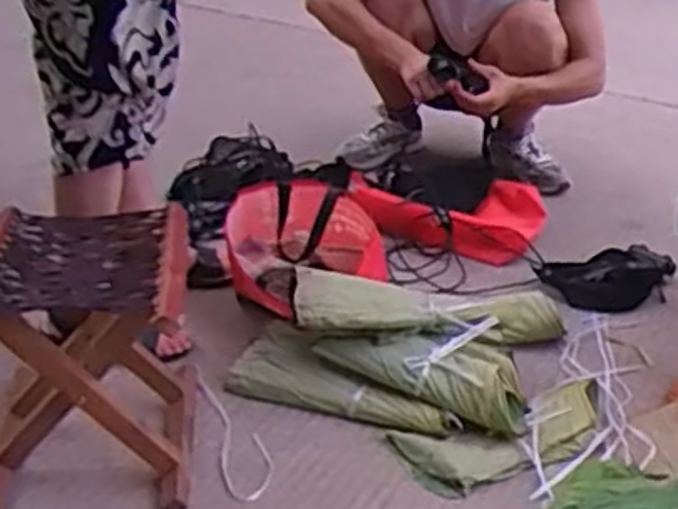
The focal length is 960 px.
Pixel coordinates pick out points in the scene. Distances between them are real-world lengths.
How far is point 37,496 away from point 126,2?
0.680m

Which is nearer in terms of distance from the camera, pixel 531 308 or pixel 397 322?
pixel 397 322

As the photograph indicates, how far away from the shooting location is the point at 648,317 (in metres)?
1.852

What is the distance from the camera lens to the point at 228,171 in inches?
89.81

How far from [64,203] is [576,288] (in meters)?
0.997

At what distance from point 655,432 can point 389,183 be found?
0.860 meters

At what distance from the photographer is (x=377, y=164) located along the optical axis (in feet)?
8.023

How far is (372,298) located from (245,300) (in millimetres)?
350

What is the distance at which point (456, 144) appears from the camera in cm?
249.5

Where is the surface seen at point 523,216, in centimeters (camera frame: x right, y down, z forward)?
(40.8, -8.4, 210.7)

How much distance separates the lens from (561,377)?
5.531 feet

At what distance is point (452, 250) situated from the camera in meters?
2.002

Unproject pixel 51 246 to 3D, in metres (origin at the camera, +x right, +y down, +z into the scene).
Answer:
(-0.398, -0.010, 1.370)

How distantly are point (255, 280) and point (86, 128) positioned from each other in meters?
0.408

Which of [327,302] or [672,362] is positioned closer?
[327,302]

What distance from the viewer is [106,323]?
4.558 feet

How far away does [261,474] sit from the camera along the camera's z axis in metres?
1.408

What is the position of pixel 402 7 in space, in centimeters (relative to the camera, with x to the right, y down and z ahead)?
(14.4, -55.7, 216.4)

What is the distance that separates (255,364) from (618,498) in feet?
2.007

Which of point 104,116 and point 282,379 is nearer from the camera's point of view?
point 104,116

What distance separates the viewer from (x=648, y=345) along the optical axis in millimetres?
1803

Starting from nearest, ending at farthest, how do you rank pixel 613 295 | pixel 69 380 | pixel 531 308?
pixel 69 380
pixel 531 308
pixel 613 295

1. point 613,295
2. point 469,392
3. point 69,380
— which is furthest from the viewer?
point 613,295
